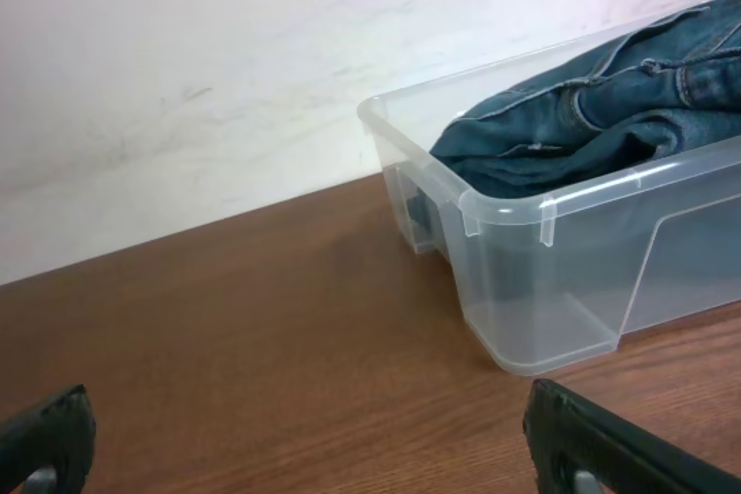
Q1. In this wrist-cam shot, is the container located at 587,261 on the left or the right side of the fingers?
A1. Right

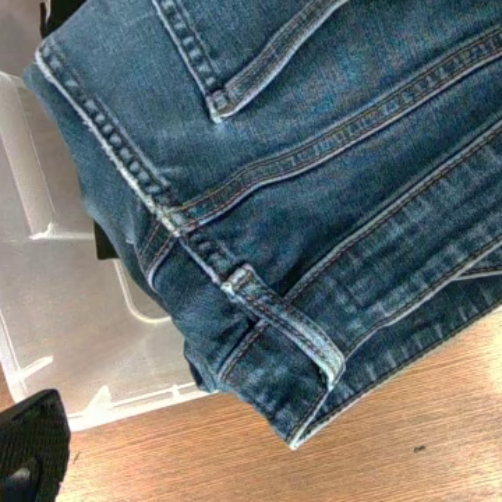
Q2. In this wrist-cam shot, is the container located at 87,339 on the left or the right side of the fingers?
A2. Left

